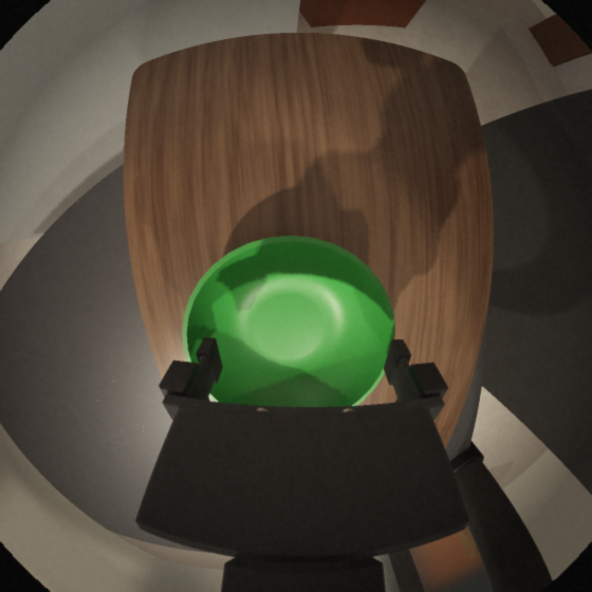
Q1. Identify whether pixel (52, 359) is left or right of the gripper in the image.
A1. left

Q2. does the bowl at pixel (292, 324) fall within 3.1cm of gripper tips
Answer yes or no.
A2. no

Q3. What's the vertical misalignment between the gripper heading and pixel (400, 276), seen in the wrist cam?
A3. 2.8cm up

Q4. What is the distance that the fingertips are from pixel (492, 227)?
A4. ~21.1cm

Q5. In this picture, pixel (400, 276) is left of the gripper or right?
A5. right

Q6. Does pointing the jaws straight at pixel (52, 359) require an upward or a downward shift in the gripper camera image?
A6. down

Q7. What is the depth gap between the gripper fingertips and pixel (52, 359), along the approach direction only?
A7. ~1.0cm

